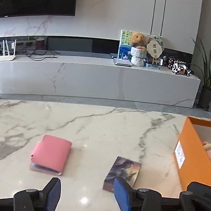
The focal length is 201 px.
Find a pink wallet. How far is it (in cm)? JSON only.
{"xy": [51, 155], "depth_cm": 42.6}
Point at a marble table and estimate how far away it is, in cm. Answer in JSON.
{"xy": [7, 127], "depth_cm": 53.7}
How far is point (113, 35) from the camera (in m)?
1.637
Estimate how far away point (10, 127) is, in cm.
53.5
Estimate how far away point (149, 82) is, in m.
1.624
